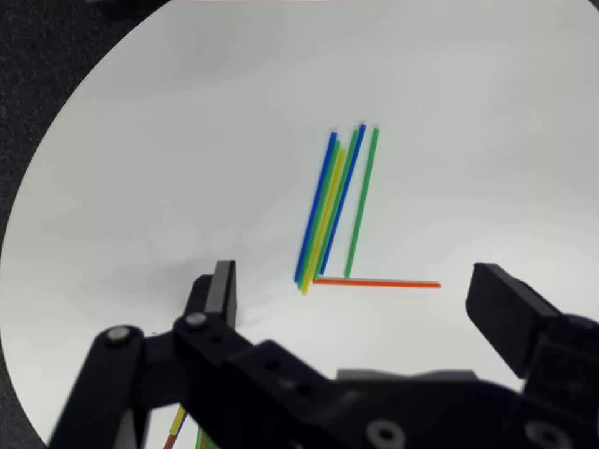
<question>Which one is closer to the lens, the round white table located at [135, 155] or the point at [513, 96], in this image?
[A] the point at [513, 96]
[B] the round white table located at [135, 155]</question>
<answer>[B] the round white table located at [135, 155]</answer>
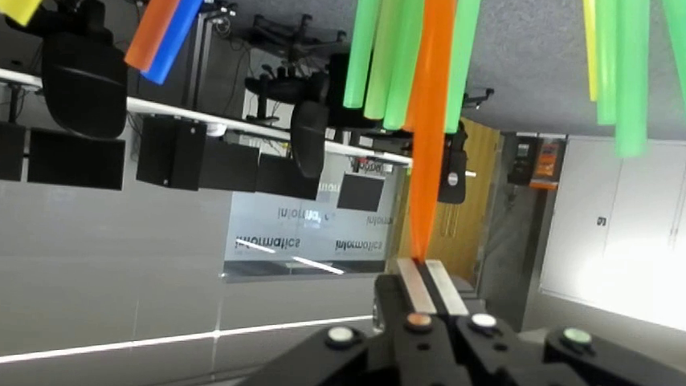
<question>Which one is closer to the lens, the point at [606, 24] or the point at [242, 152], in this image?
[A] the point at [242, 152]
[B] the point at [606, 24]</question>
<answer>[B] the point at [606, 24]</answer>
